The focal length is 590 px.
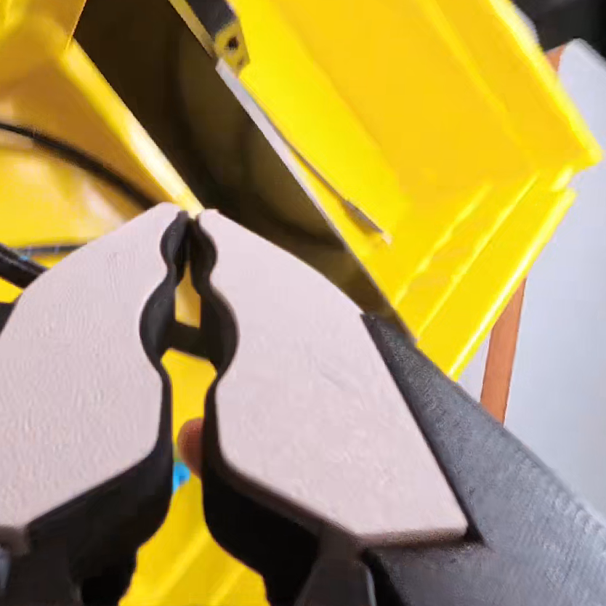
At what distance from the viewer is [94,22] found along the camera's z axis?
223 mm

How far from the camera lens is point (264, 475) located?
0.072 metres

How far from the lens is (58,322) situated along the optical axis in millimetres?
86

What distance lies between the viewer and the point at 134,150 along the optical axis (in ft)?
0.872

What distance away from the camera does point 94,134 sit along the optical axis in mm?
256

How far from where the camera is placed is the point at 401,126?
347 millimetres

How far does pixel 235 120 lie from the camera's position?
21.7cm

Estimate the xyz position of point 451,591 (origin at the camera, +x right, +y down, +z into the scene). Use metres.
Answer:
(0.013, 0.028, 0.066)

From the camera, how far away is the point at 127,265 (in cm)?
10.1

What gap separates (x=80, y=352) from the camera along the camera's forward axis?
0.082 metres
